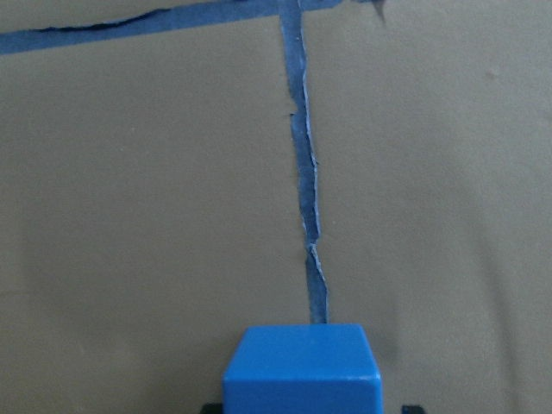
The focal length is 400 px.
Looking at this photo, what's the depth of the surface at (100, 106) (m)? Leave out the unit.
0.179
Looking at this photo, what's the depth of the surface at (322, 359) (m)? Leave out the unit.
0.136
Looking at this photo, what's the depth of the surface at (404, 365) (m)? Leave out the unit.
0.171
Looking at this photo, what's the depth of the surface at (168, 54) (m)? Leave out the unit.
0.176
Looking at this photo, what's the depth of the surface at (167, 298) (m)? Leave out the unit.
0.179
